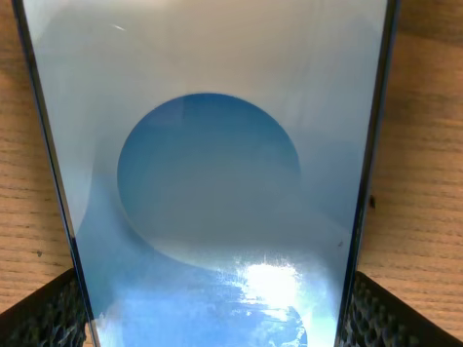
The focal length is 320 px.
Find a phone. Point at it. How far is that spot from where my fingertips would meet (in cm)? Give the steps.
Where the fingertips would meet: at (215, 288), depth ≈ 9.5 cm
Phone: at (211, 96), depth ≈ 7.5 cm
Ahead = object depth − fingertip depth = 7.5 − 9.5 = -2.0 cm
Right of the fingertips ≈ -0.1 cm
Down from the fingertips ≈ -5.2 cm
Total distance = √(ahead² + right² + down²) = √((-2.0)² + (-0.1)² + (-5.2)²) = 5.6 cm
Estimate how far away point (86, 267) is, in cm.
9.1
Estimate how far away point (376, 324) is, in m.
0.074
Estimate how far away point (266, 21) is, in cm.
7.0
